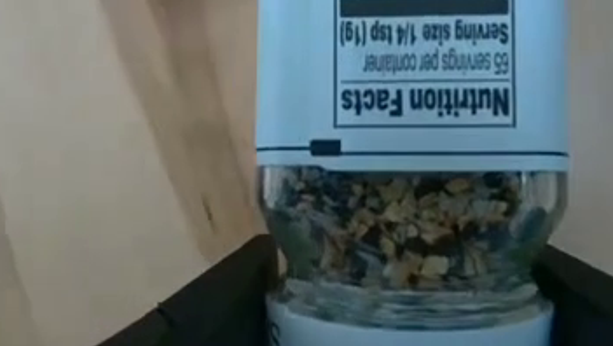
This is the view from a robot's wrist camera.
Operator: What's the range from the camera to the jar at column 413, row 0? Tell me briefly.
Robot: Roughly 7.1 centimeters from the viewpoint.
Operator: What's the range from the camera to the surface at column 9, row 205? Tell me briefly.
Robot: Roughly 12.9 centimeters from the viewpoint.
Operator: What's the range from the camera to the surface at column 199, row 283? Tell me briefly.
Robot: Roughly 8.6 centimeters from the viewpoint.
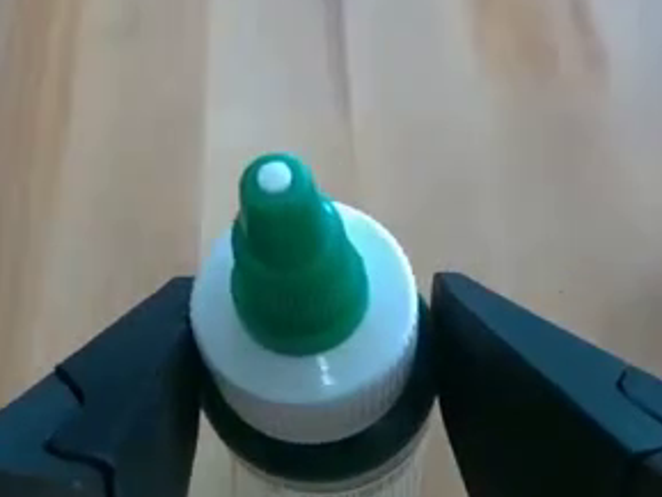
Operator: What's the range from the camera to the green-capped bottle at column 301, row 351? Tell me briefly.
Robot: Roughly 8.6 centimeters from the viewpoint.
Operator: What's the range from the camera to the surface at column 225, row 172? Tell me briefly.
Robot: Roughly 22.2 centimeters from the viewpoint.
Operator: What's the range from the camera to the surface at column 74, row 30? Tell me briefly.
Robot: Roughly 24.4 centimeters from the viewpoint.
